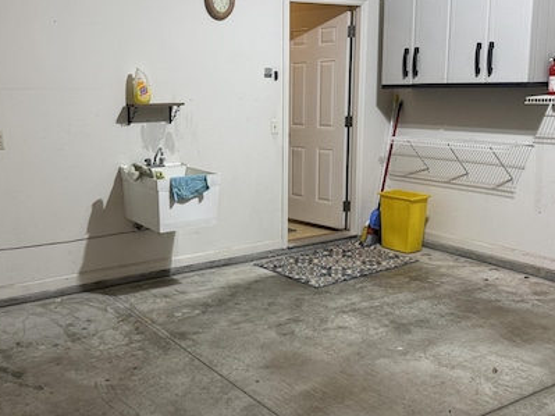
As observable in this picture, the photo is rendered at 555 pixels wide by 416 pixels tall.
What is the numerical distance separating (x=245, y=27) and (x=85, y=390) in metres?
3.03

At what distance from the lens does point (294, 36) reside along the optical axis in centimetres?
609

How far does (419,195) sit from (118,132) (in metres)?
2.61

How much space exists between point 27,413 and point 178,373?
0.75 meters

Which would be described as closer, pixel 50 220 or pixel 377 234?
pixel 50 220

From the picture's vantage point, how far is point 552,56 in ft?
14.7

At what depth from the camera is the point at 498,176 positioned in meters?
5.04

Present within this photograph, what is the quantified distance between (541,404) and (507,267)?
224 cm

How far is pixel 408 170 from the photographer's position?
5.73 m

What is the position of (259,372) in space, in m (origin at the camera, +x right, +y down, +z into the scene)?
(-0.10, 0.83, 3.12)

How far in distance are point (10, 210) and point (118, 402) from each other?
1.76 m

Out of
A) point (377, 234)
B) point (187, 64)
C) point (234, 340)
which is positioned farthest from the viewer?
point (377, 234)

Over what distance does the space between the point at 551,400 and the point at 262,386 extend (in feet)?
4.33

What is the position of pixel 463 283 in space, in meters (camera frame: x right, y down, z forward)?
(1.35, 0.55, 4.60)

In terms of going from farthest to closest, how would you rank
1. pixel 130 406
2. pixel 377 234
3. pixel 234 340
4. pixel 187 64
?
pixel 377 234 → pixel 187 64 → pixel 234 340 → pixel 130 406

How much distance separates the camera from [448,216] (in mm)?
5451

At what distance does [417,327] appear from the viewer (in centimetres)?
374

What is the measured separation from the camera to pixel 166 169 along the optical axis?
4.33m

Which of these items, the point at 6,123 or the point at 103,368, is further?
the point at 6,123

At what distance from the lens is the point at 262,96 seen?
16.2 ft

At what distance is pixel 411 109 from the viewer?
5659 mm

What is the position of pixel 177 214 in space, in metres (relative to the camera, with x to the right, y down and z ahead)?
(-0.66, 0.05, 3.99)

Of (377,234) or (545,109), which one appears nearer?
(545,109)
